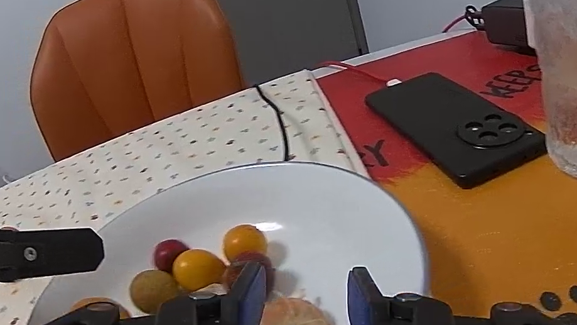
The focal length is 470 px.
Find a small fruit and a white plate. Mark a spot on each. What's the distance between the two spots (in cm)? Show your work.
Small fruit: pixel (244, 237), depth ≈ 25.5 cm
White plate: pixel (328, 220), depth ≈ 25.6 cm
Gap across the image ≈ 4.7 cm
Depth gap = 25.6 − 25.5 = 0.1 cm
Straight-line distance = √(gap across the image² + depth gap²) = √(4.7² + 0.1²) = 4.7 cm
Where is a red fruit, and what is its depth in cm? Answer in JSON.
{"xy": [167, 249], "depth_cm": 26.5}
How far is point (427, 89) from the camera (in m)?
0.40
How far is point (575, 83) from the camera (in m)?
0.23
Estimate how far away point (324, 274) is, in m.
0.24
